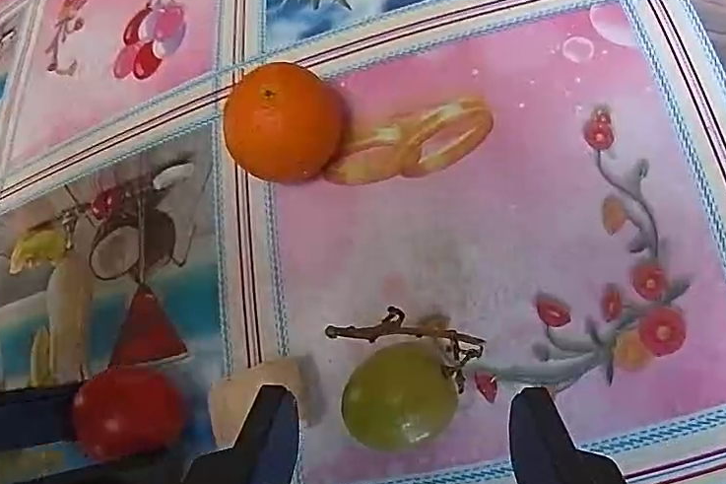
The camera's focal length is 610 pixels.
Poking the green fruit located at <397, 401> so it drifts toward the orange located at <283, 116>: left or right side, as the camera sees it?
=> right
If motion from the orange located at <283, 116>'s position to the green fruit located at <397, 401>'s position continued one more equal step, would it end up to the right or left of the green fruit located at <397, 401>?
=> right
